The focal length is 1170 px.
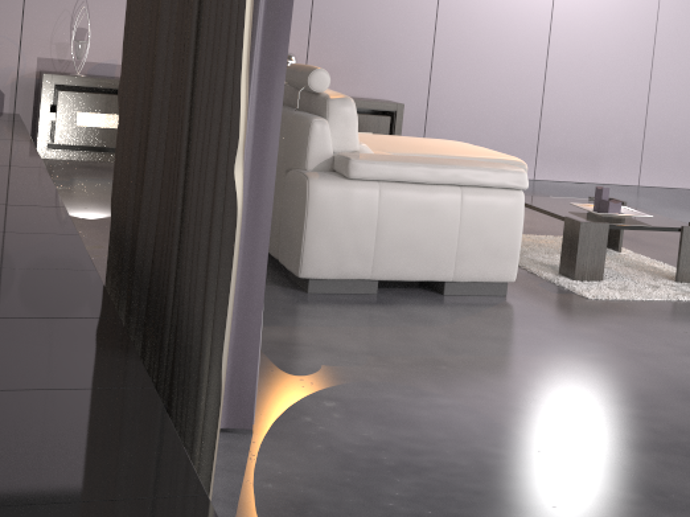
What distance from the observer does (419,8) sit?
8864mm

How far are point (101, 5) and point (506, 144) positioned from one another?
130 inches

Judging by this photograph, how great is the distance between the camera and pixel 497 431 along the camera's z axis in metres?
3.14

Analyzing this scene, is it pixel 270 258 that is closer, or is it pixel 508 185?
pixel 508 185

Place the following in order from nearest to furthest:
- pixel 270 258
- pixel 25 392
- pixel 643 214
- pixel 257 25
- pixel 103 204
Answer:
pixel 25 392
pixel 257 25
pixel 270 258
pixel 643 214
pixel 103 204

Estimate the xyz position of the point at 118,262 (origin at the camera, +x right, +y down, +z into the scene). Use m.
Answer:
(-0.74, 0.01, 4.00)

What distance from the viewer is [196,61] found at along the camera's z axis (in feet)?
9.68

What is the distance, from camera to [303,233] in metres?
4.50

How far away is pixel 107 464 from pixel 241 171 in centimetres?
68

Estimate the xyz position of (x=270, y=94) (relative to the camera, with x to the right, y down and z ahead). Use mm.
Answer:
(-178, -389, 2791)

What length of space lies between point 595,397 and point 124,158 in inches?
67.2

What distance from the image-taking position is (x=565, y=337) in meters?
4.22

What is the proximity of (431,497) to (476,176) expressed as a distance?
7.21 ft

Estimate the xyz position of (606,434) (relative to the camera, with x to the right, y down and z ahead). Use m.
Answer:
(0.70, 0.47, 3.19)

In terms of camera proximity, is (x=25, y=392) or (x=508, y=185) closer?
(x=25, y=392)

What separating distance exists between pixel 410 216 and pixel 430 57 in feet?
15.1

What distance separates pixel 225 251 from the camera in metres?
2.43

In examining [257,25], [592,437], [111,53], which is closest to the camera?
[257,25]

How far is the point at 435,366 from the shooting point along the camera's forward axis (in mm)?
3708

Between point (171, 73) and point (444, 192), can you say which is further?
point (444, 192)

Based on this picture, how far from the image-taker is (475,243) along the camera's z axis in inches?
186

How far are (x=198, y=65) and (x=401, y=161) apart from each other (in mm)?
1860

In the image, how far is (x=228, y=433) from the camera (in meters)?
2.98
